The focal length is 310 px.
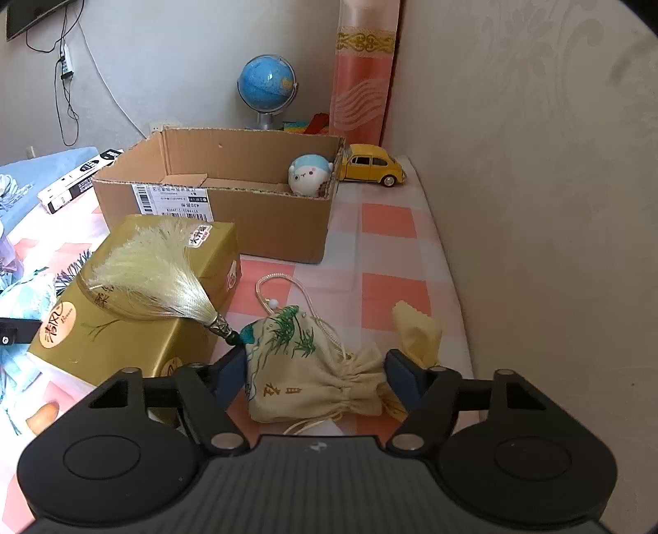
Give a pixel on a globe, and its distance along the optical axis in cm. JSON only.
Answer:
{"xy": [267, 86], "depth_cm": 84.1}

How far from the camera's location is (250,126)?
1.01 metres

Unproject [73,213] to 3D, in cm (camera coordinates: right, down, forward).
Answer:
(-32.8, -9.0, 29.9)

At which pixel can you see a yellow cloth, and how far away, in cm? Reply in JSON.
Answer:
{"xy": [418, 333], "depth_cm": 16.8}

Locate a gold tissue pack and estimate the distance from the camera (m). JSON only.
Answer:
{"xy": [136, 329], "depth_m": 0.129}

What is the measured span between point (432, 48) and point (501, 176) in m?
0.31

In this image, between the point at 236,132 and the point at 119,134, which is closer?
the point at 236,132

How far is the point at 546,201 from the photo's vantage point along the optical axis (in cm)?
13.4

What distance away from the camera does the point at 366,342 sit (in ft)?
0.67

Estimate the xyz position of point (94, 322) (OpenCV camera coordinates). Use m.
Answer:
(-0.118, 0.021, 0.127)

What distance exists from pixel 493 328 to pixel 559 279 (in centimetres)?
6.9

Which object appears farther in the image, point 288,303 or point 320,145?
point 320,145

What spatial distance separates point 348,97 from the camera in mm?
668

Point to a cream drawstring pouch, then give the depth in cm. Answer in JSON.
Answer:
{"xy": [313, 370], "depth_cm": 13.5}

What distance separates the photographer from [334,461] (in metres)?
0.05

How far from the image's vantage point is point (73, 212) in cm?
30.2

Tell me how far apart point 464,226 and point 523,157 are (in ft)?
0.32

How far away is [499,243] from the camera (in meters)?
0.19

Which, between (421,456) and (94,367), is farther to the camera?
(94,367)

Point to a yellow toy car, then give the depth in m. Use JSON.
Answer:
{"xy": [372, 164], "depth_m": 0.351}

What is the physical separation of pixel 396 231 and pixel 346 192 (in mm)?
88

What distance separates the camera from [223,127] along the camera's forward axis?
112.9 centimetres
